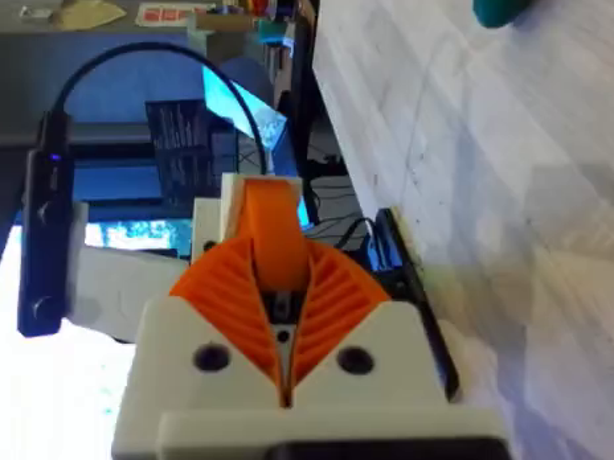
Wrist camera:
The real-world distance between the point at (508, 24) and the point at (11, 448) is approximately 2.71 m.
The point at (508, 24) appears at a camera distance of 0.31 m.
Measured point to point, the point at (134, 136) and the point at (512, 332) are 3.42 m apart.
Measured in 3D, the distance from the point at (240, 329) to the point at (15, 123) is 3.69 m.
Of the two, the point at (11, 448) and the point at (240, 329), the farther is the point at (11, 448).
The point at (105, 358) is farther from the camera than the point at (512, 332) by 2.26 m.
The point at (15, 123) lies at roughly 3.15 m from the camera.
